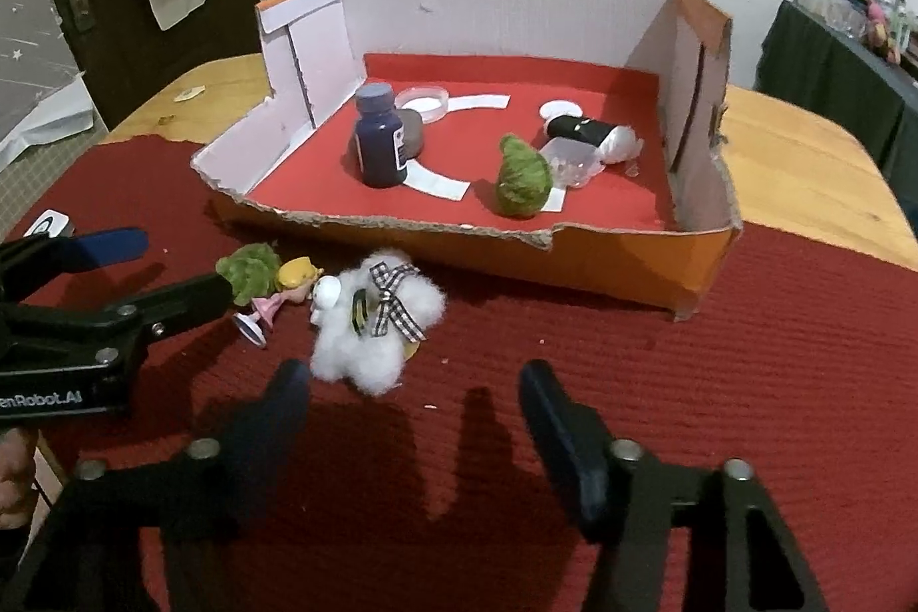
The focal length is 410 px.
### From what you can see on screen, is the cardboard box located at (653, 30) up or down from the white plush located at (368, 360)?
Up.

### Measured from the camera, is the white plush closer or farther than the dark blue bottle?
Closer.

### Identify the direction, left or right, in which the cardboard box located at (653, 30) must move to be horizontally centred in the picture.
Left.

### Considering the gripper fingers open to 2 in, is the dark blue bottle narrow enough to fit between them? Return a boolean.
True

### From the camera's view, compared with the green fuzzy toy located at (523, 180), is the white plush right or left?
Left.

